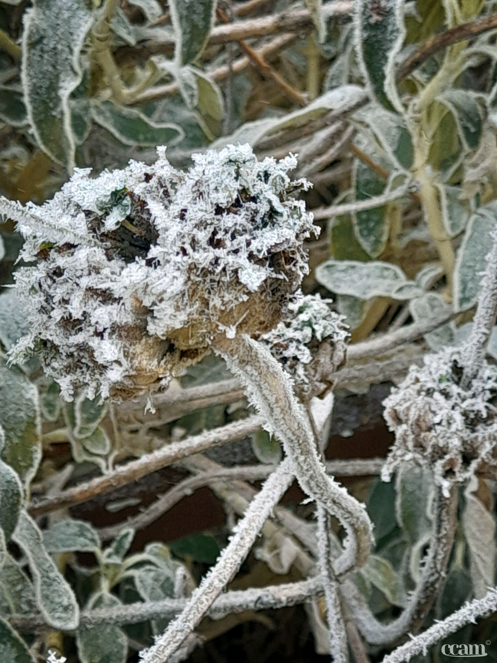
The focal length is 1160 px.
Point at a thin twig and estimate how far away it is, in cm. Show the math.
Position in the image: (176, 606)
Edges: (12, 624), (322, 590)
Size in the image = √((322 − 12)² + (624 − 590)²) = 312 px
Real size ≈ 6.1 cm
Distance from the camera = focal length × real size ÷ size in the image = 1160 × 6.1 ÷ 312 = 22.7 cm
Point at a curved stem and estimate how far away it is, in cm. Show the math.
Position in the image: (297, 441)
Edges: (237, 336), (366, 559)
Size in the image = √((366 − 237)² + (559 − 336)²) = 258 px
Real size ≈ 3.6 cm
Distance from the camera = focal length × real size ÷ size in the image = 1160 × 3.6 ÷ 258 = 16.2 cm
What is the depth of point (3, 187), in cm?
29.7
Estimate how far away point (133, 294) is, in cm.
14.4
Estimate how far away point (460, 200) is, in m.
0.275
